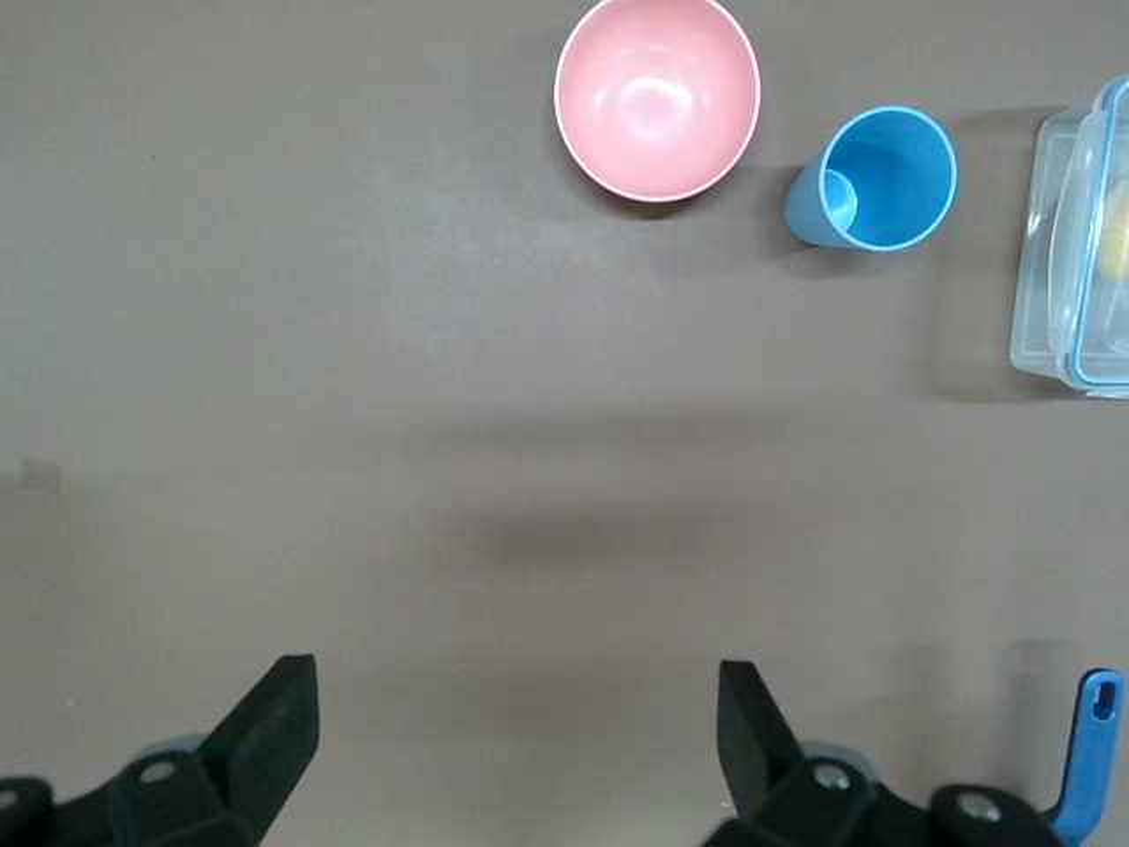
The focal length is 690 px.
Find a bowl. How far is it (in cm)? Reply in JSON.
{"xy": [657, 92], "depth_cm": 47.7}
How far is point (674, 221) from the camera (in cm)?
50.7
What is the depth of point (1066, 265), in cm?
46.1
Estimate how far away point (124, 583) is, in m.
0.546
